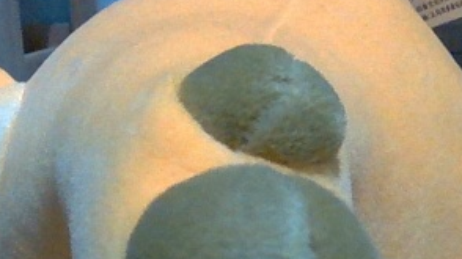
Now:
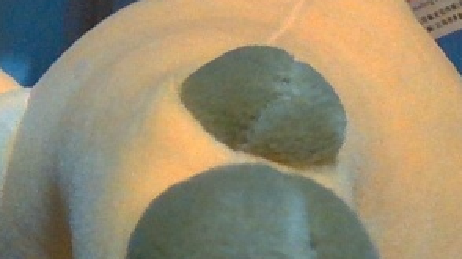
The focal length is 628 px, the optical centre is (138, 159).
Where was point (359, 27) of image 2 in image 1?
moved
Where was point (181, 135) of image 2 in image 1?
moved
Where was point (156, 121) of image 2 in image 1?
moved
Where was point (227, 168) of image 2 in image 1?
moved
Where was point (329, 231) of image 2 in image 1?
on the gripper
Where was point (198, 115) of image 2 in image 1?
moved
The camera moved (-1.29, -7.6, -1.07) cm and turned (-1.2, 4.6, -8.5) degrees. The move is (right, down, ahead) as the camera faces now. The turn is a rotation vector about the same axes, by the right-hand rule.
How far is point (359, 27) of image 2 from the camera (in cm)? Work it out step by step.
Match in image 1: it moved, so can't triangulate
Depth ≈ 13.0 cm
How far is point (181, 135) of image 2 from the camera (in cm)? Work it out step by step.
Match in image 1: it moved, so can't triangulate
Depth ≈ 7.0 cm
